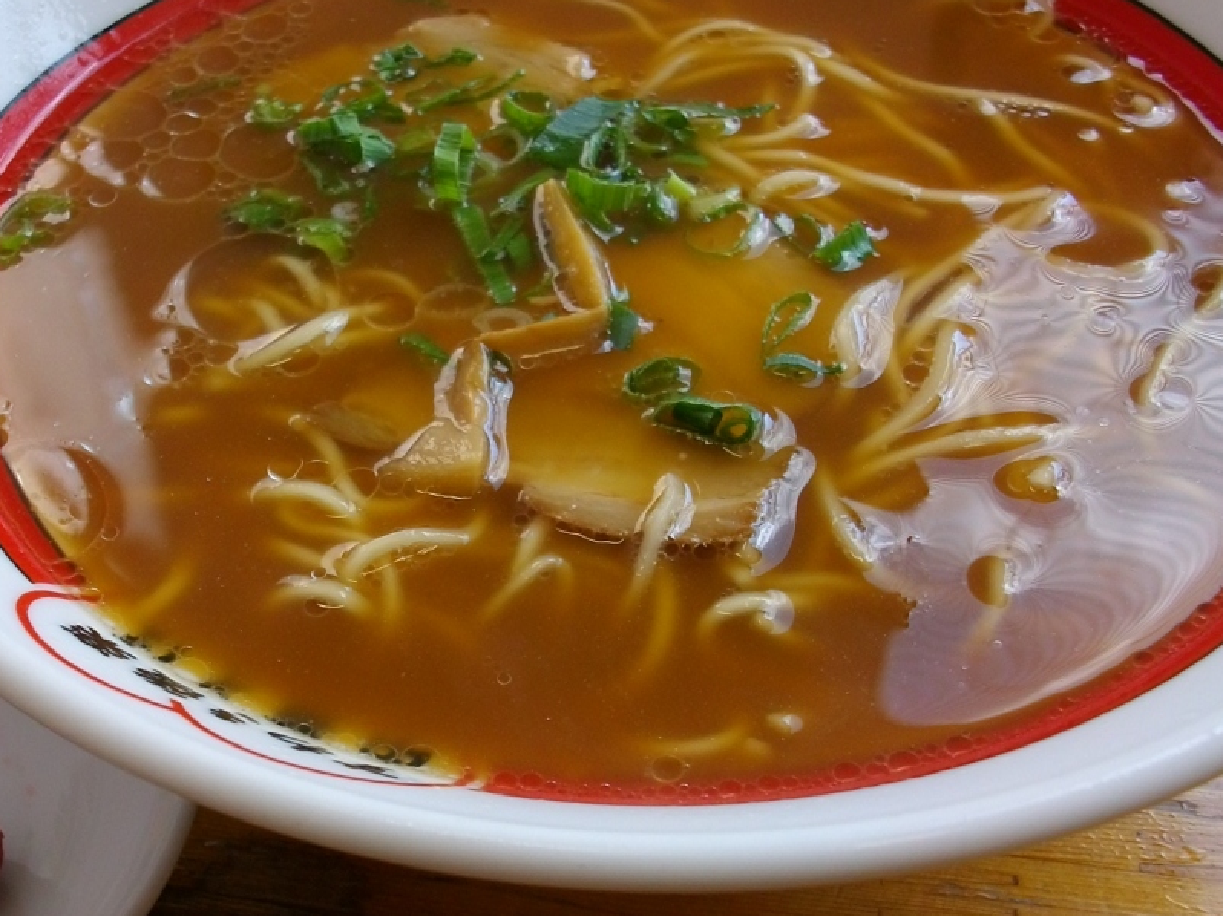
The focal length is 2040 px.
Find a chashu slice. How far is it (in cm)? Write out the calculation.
Position in the image: (636, 487)
Opposite edges: (508, 480), (794, 503)
Apparent size = sqrt((794 - 508)^2 + (503 - 480)^2) = 287 px
True size: about 4.1 cm
Distance = focal length * true size / apparent size = 2040 * 4.1 / 287 = 29.1 cm
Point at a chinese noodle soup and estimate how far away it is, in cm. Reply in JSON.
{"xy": [650, 356], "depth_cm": 31.1}
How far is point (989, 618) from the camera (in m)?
0.27
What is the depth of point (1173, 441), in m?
0.29
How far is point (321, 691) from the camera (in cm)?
27.0
